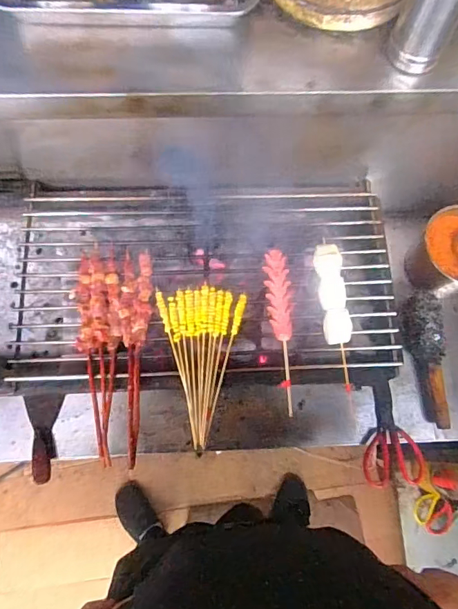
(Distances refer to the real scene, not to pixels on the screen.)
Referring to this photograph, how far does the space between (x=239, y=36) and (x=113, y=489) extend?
1.25 m

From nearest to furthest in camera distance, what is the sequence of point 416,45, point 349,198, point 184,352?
point 416,45
point 184,352
point 349,198

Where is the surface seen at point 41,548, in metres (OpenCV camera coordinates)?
(-0.551, 0.718, 1.303)

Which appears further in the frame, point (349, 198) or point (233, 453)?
point (233, 453)

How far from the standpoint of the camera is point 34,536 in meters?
1.31

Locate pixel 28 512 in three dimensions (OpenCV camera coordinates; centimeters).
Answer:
(-59.7, 62.0, 132.6)

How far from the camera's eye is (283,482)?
4.472 feet

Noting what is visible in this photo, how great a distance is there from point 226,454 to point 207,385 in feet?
2.55

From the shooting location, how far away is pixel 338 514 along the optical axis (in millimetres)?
1330

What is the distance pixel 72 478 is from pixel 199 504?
1.312ft

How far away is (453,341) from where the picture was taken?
840 millimetres

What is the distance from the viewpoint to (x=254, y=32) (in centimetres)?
55.9

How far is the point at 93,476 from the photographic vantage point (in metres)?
1.36

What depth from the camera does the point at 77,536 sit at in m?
1.32

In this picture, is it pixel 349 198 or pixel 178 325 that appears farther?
pixel 349 198

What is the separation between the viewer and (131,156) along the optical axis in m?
0.69

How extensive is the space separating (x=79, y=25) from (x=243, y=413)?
614 mm

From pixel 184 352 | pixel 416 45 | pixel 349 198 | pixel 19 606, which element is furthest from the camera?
pixel 19 606

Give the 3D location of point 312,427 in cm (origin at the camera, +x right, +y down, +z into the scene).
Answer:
(15.1, 22.4, 81.2)

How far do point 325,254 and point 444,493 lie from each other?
2.686 ft

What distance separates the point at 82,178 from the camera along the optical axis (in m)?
0.73

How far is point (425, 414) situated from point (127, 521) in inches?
37.45

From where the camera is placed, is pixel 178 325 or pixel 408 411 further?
pixel 408 411
